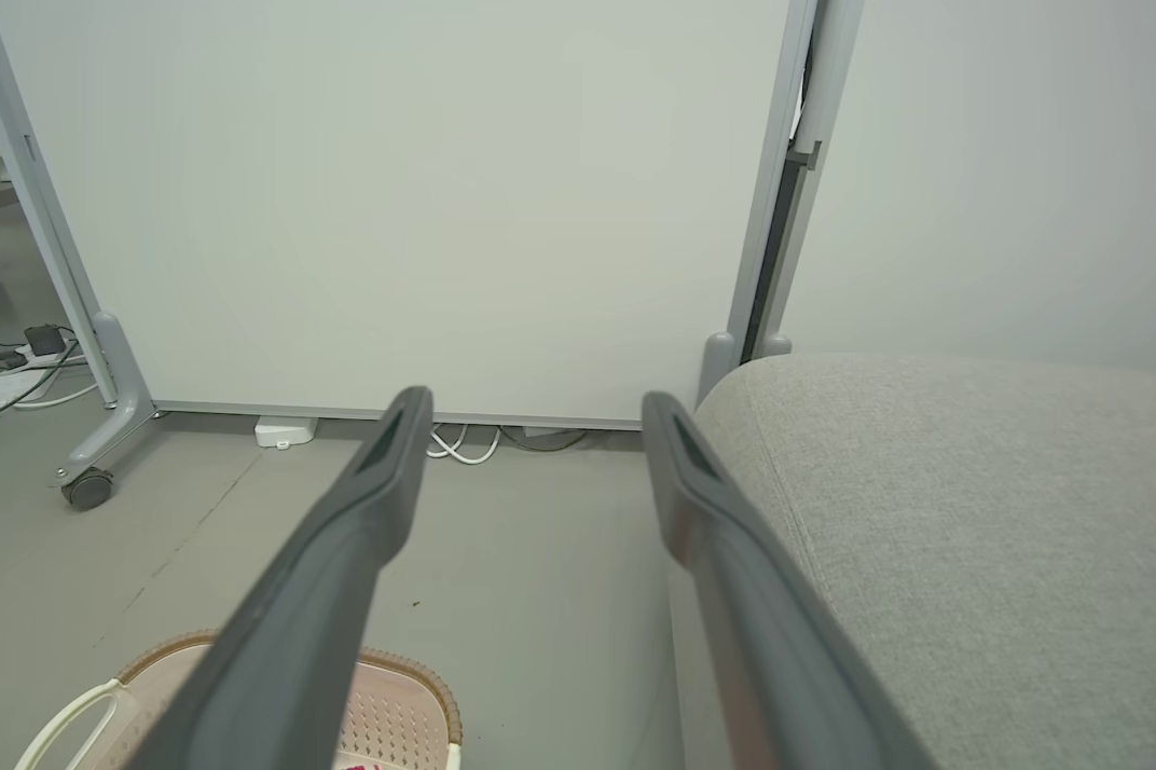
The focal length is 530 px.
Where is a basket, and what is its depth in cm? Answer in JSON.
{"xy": [399, 730], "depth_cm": 44.2}
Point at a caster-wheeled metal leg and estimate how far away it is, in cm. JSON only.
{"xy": [87, 491], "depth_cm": 75.6}
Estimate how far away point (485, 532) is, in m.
0.738
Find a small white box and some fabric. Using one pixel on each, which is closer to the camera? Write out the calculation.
Small white box: pixel (279, 431), depth ~ 89.2 cm
Fabric: pixel (993, 498), depth ~ 28.7 cm
Depths: 28.7 < 89.2
Closer: fabric
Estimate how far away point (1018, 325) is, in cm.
69.7
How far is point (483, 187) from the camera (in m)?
0.663
